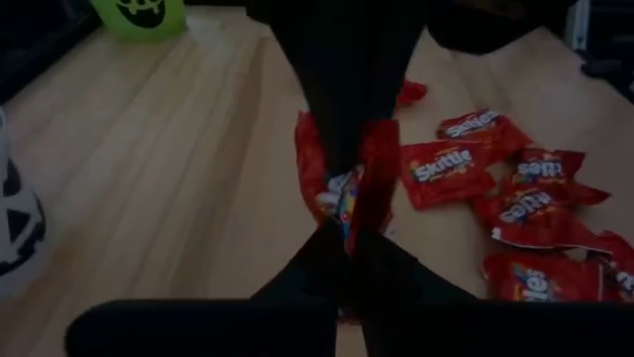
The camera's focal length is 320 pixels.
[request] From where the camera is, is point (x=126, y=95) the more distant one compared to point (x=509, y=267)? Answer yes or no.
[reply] yes
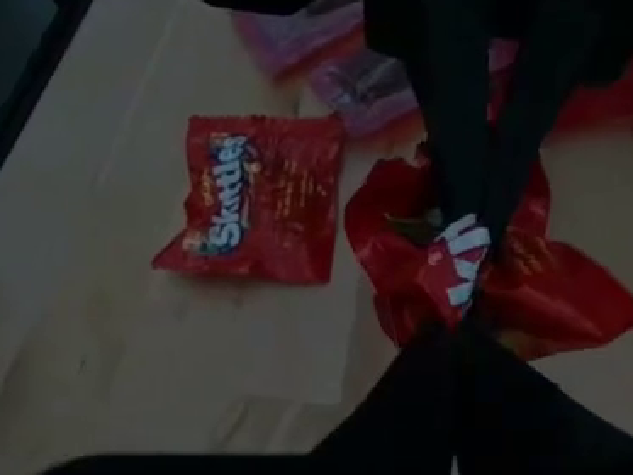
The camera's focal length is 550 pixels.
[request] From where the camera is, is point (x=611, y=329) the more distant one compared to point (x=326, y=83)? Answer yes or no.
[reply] no
